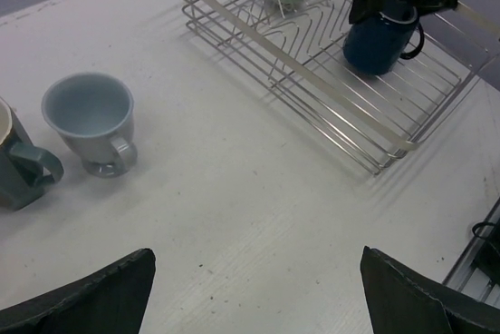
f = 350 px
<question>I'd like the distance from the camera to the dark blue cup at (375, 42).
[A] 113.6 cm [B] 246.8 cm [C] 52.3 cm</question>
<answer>[C]</answer>
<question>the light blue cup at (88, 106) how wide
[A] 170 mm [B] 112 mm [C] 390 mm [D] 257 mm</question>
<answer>[B]</answer>
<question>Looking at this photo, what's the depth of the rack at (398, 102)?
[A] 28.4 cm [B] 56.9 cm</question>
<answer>[B]</answer>
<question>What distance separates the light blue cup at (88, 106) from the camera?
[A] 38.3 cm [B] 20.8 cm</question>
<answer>[A]</answer>
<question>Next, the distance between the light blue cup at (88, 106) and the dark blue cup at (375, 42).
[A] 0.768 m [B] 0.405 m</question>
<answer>[B]</answer>
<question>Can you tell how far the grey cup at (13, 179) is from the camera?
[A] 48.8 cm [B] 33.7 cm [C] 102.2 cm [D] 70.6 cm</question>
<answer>[B]</answer>
